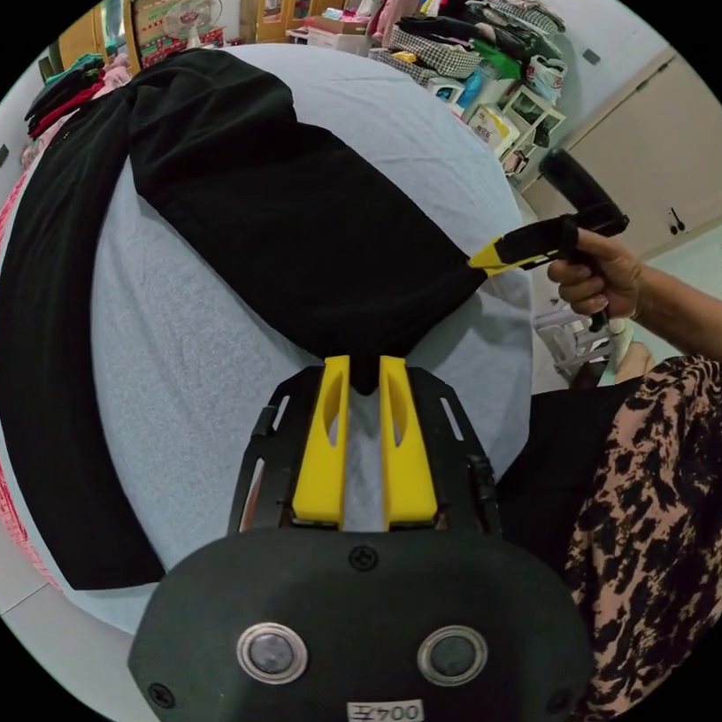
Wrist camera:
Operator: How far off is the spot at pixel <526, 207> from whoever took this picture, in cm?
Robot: The camera is 159.3 centimetres from the spot at pixel <526, 207>.
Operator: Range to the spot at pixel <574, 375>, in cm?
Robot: The camera is 148.5 centimetres from the spot at pixel <574, 375>.
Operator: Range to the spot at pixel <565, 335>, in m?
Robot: The depth is 1.339 metres.
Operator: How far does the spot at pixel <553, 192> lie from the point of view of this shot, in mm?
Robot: It's roughly 1360 millimetres from the lens.
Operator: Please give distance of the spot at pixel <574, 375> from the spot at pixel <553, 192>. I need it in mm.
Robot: It comes to 1465 millimetres.
